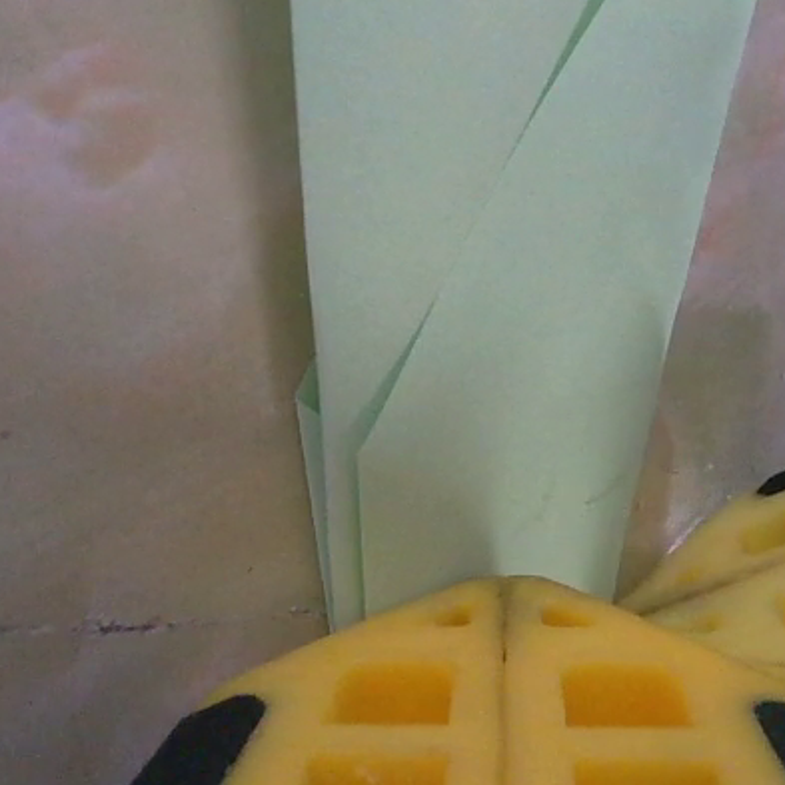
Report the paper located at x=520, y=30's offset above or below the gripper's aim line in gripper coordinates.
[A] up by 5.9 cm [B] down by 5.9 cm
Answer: A
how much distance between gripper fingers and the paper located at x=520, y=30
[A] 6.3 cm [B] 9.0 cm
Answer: A
